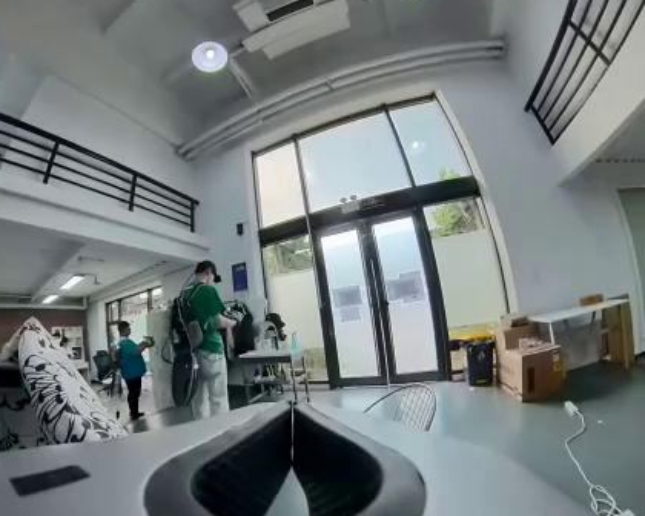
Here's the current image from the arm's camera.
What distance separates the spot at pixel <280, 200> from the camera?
396.9 centimeters
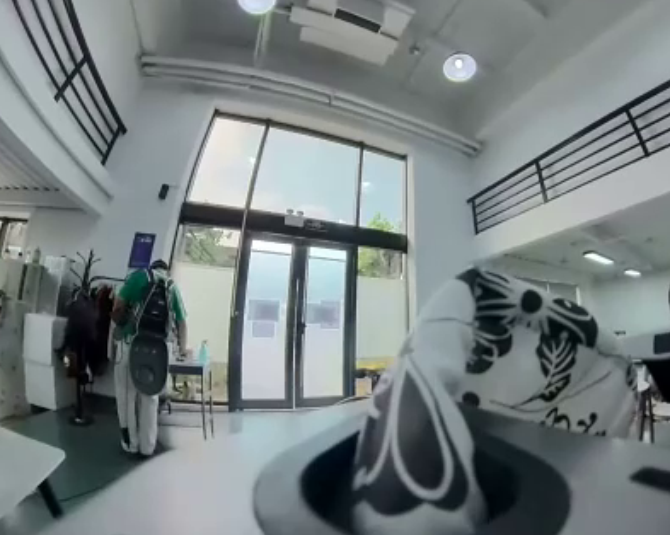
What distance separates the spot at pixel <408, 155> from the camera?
445.3 centimeters
